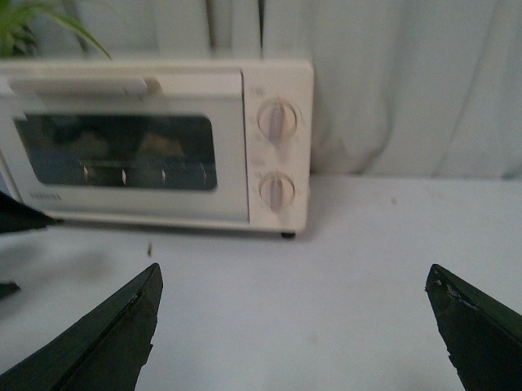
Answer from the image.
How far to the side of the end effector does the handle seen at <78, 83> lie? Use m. left by 0.181 m
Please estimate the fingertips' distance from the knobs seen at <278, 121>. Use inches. roughly 8.6 in
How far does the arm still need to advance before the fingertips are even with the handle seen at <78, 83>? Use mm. roughly 240 mm
